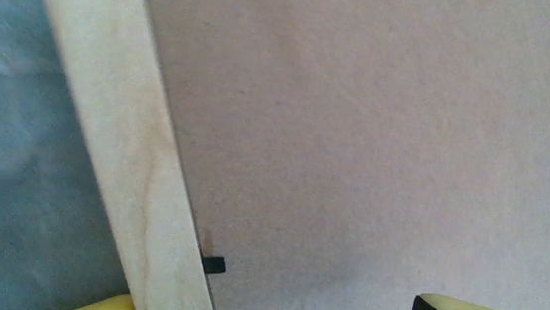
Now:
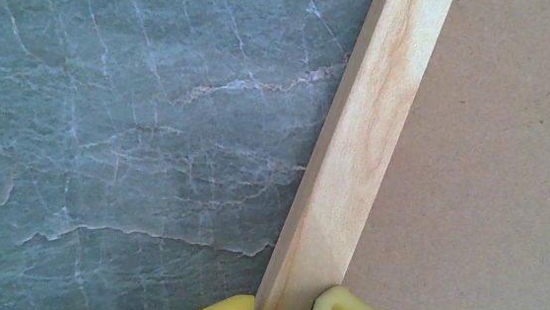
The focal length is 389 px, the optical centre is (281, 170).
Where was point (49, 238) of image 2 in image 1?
out of view
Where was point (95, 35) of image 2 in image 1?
out of view
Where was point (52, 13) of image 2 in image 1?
out of view
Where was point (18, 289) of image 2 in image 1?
out of view
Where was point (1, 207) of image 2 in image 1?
out of view
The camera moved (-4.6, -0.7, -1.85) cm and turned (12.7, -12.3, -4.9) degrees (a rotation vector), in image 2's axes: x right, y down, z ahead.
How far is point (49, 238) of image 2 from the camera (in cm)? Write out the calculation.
Match in image 1: out of view, so can't triangulate
Depth by eye ≈ 9.5 cm
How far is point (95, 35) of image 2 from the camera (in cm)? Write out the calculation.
Match in image 1: out of view, so can't triangulate
Depth by eye ≈ 9.4 cm
